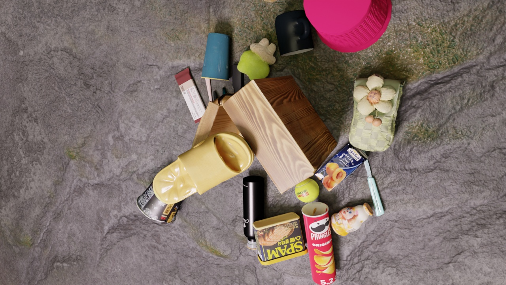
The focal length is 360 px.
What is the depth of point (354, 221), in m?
0.918
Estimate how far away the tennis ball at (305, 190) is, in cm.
97.9
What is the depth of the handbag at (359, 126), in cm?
85.1
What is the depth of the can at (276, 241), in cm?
100.9
